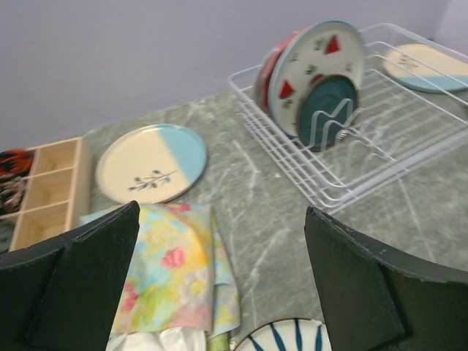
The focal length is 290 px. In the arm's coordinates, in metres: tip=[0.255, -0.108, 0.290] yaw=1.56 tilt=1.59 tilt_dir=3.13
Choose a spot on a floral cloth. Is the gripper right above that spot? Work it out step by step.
Floral cloth: pixel (179, 281)
Going straight down, the gripper lands at: (241, 335)
Gap right in the picture ~ -0.078 m
Gap up in the picture ~ 0.053 m
Picture right, in the arm's axes = (cos(yaw), sin(yaw)) = (cos(1.56), sin(1.56)) = (0.011, 1.000)
Picture up, in the arm's axes = (-sin(yaw), cos(yaw)) = (-1.000, 0.011)
Move = gap right * picture right + gap up * picture up = -0.078 * (0.011, 1.000) + 0.053 * (-1.000, 0.011) = (-0.054, -0.077) m
New position = tip + move = (0.255, -0.108) + (-0.054, -0.077) = (0.201, -0.185) m
Distance to move = sqrt((-0.054)**2 + (-0.077)**2) = 0.094 m
Lined up (within 0.02 m)? 0.094 >= 0.02, so no
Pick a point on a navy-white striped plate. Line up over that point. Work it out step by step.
Navy-white striped plate: pixel (295, 334)
Going straight down, the gripper lands at: (241, 335)
Gap right in the picture ~ 0.066 m
Gap up in the picture ~ -0.001 m
Picture right, in the arm's axes = (cos(yaw), sin(yaw)) = (cos(1.56), sin(1.56)) = (0.011, 1.000)
Picture up, in the arm's axes = (-sin(yaw), cos(yaw)) = (-1.000, 0.011)
Move = gap right * picture right + gap up * picture up = 0.066 * (0.011, 1.000) + (-0.001) * (-1.000, 0.011) = (0.002, 0.066) m
New position = tip + move = (0.255, -0.108) + (0.002, 0.066) = (0.257, -0.042) m
Distance to move = sqrt(0.002**2 + 0.066**2) = 0.066 m
Lined up before moving (within 0.02 m)? 0.066 >= 0.02, so no
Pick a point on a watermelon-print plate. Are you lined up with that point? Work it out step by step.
Watermelon-print plate: pixel (330, 47)
Going straight down, the gripper lands at: (241, 335)
Gap right in the picture ~ 0.162 m
Gap up in the picture ~ 0.402 m
Picture right, in the arm's axes = (cos(yaw), sin(yaw)) = (cos(1.56), sin(1.56)) = (0.011, 1.000)
Picture up, in the arm's axes = (-sin(yaw), cos(yaw)) = (-1.000, 0.011)
Move = gap right * picture right + gap up * picture up = 0.162 * (0.011, 1.000) + 0.402 * (-1.000, 0.011) = (-0.400, 0.166) m
New position = tip + move = (0.255, -0.108) + (-0.400, 0.166) = (-0.145, 0.058) m
Distance to move = sqrt((-0.400)**2 + 0.166**2) = 0.433 m
Lined up (within 0.02 m)? 0.433 >= 0.02, so no
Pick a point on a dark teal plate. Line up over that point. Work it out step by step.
Dark teal plate: pixel (325, 94)
Going straight down, the gripper lands at: (241, 335)
Gap right in the picture ~ 0.154 m
Gap up in the picture ~ 0.352 m
Picture right, in the arm's axes = (cos(yaw), sin(yaw)) = (cos(1.56), sin(1.56)) = (0.011, 1.000)
Picture up, in the arm's axes = (-sin(yaw), cos(yaw)) = (-1.000, 0.011)
Move = gap right * picture right + gap up * picture up = 0.154 * (0.011, 1.000) + 0.352 * (-1.000, 0.011) = (-0.350, 0.158) m
New position = tip + move = (0.255, -0.108) + (-0.350, 0.158) = (-0.095, 0.050) m
Distance to move = sqrt((-0.350)**2 + 0.158**2) = 0.384 m
Lined up before moving (within 0.02 m)? 0.384 >= 0.02, so no
